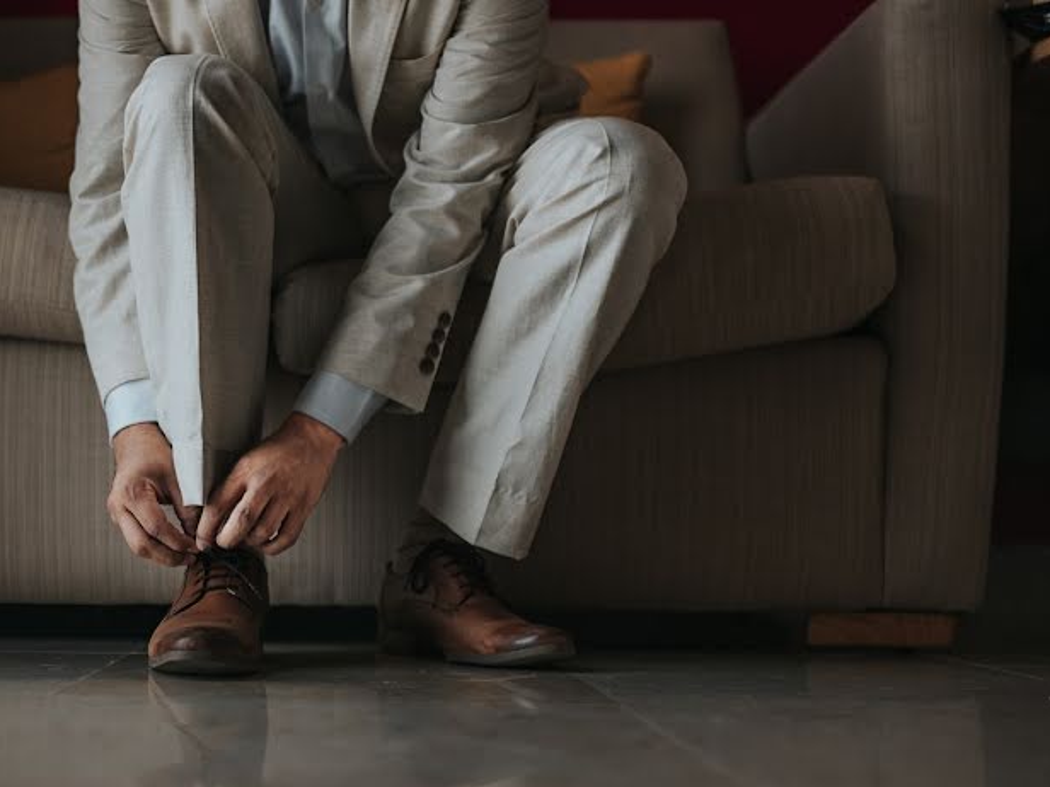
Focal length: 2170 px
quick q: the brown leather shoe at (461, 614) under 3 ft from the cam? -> no
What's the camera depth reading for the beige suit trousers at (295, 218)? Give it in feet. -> 7
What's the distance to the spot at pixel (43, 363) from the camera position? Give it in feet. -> 8
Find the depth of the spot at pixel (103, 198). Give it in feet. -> 7
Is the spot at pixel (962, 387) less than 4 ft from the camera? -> no
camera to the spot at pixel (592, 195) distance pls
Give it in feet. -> 7
